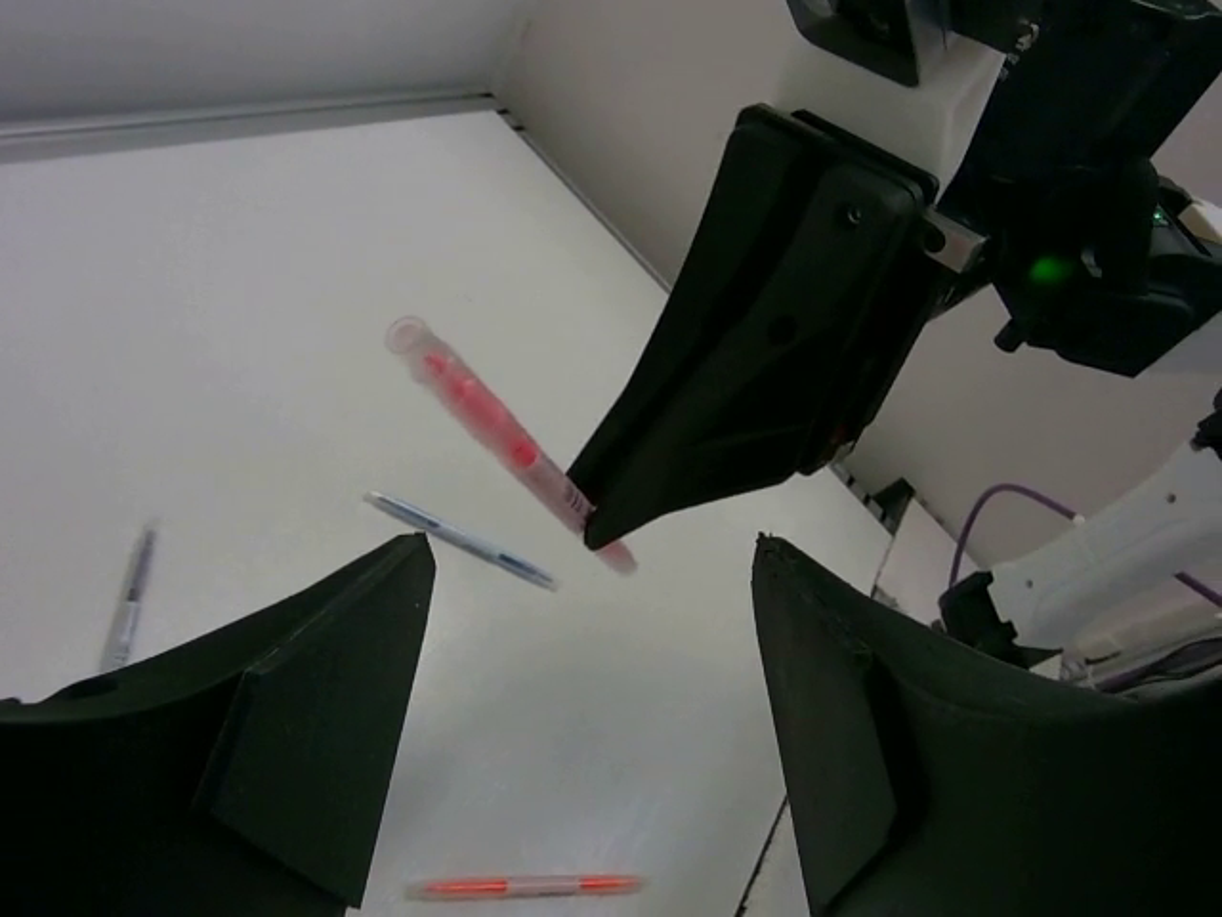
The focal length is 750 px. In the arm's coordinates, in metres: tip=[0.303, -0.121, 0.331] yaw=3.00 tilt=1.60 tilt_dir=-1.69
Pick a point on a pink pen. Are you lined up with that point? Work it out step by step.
Pink pen: at (554, 486)
Where the gripper would land if lowered straight down: (271, 889)
Offset right in the image ≈ 0.003 m
Offset up in the image ≈ 0.036 m
Image right, in the arm's axes = (cos(yaw), sin(yaw)) = (cos(3.00), sin(3.00)) = (-0.990, 0.141)
Image up, in the arm's axes = (-sin(yaw), cos(yaw)) = (-0.141, -0.990)
Move = offset right × image right + offset up × image up = 0.003 × (-0.990, 0.141) + 0.036 × (-0.141, -0.990) = (-0.008, -0.035) m
New position = tip + move = (0.303, -0.121) + (-0.008, -0.035) = (0.295, -0.156) m
Length of the move = √((-0.008)² + (-0.035)²) = 0.036 m
Lined up (within 0.02 m)? 0.036 ≥ 0.02, so no
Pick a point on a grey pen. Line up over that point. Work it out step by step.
Grey pen: at (401, 511)
Where the gripper would land if lowered straight down: (271, 889)
Offset right in the image ≈ 0.018 m
Offset up in the image ≈ 0.234 m
Image right, in the arm's axes = (cos(yaw), sin(yaw)) = (cos(3.00), sin(3.00)) = (-0.990, 0.141)
Image up, in the arm's axes = (-sin(yaw), cos(yaw)) = (-0.141, -0.990)
Move = offset right × image right + offset up × image up = 0.018 × (-0.990, 0.141) + 0.234 × (-0.141, -0.990) = (-0.051, -0.229) m
New position = tip + move = (0.303, -0.121) + (-0.051, -0.229) = (0.252, -0.350) m
Length of the move = √((-0.051)² + (-0.229)²) = 0.235 m
Lined up before the move (within 0.02 m)? 0.235 ≥ 0.02, so no
